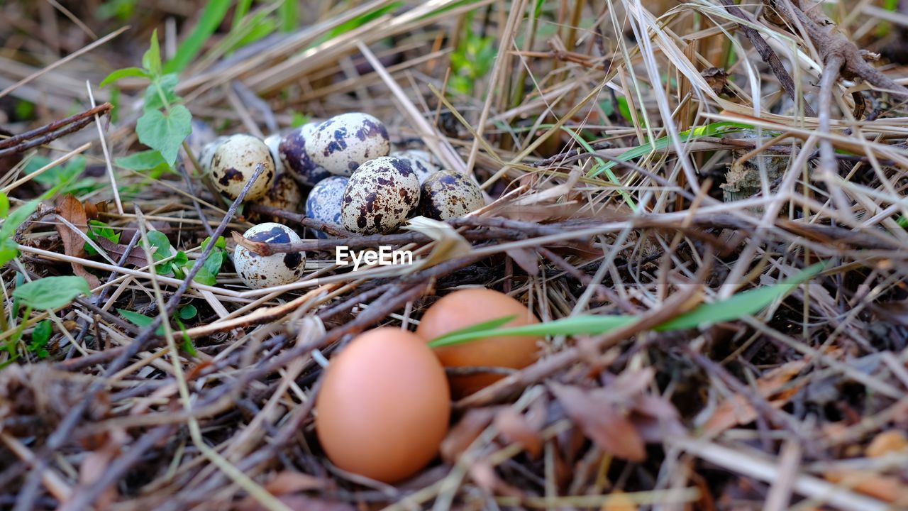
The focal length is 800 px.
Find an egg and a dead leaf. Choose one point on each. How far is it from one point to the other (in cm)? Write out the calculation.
Egg: at (382, 406), depth ≈ 25.3 cm
Dead leaf: at (745, 407), depth ≈ 25.3 cm
Offset across the image ≈ 11.4 cm
Depth offset = 25.3 - 25.3 = 0.0 cm
Total distance = √(offset across the image² + depth offset²) = √(11.4² + 0.0²) = 11.4 cm
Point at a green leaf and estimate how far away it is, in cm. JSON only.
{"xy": [51, 292], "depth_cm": 29.6}
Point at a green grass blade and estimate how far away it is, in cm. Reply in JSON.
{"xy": [611, 323], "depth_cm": 26.4}
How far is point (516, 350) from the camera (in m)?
0.286
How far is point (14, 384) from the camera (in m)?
0.258
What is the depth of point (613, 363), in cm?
26.3
